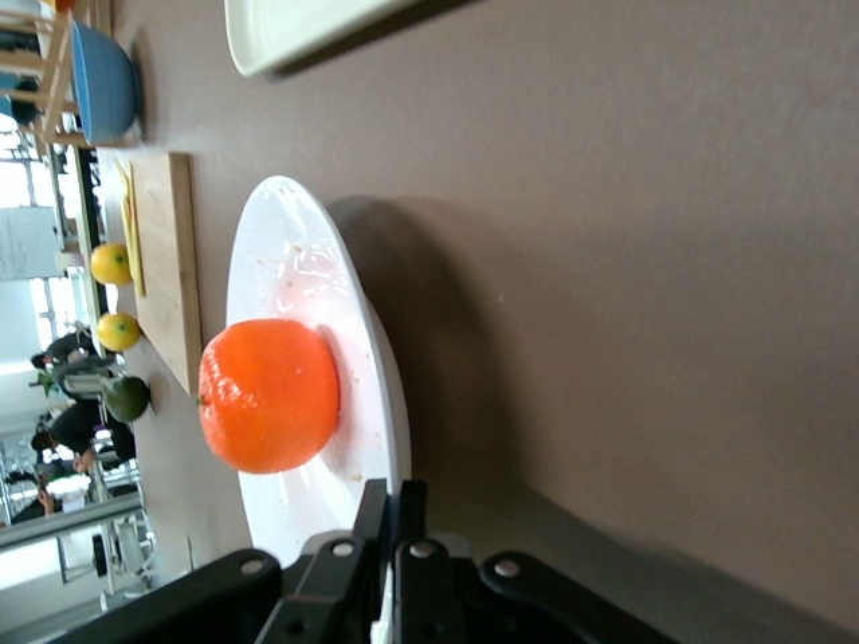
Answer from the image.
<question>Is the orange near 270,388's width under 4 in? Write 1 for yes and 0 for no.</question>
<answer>1</answer>
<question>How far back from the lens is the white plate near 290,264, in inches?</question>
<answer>9.4 in.</answer>
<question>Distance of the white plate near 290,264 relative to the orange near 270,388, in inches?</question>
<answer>2.4 in.</answer>
